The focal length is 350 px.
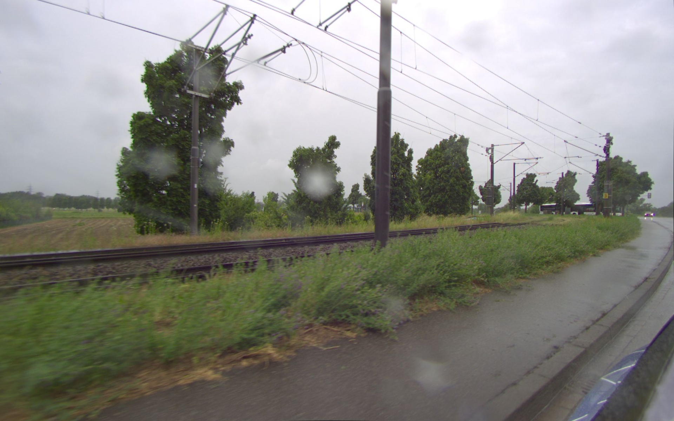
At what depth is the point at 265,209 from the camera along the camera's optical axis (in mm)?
53826

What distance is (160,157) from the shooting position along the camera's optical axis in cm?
1604

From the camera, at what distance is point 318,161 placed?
22.6 metres

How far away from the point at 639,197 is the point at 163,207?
51.9 meters

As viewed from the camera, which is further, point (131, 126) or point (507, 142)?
point (507, 142)

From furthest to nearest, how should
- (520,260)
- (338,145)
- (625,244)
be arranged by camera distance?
1. (338,145)
2. (625,244)
3. (520,260)

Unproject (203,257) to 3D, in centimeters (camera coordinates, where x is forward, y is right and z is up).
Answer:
(848, -314, -120)

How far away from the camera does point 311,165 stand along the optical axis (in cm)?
2328

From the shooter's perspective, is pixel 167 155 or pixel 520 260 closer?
pixel 520 260

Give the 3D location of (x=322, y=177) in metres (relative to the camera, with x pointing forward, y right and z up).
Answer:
(22.99, -0.67, 1.86)

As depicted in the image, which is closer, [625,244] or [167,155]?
[625,244]

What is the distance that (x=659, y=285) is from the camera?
6594 millimetres

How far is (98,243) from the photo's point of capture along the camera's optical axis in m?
10.6

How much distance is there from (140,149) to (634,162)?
52.2 metres

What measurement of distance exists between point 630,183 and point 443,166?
24002 millimetres

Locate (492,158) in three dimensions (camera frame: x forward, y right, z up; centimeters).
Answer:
(3317, 1521, 444)

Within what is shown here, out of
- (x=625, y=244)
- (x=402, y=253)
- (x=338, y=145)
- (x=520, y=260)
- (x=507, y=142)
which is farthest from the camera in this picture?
(x=507, y=142)

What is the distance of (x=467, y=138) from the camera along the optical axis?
40.3 metres

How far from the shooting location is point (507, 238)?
24.1ft

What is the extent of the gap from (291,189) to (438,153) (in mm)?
17889

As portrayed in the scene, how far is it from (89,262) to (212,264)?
101 inches

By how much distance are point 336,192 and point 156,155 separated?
1151 cm

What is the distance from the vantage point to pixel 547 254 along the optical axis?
25.5 feet
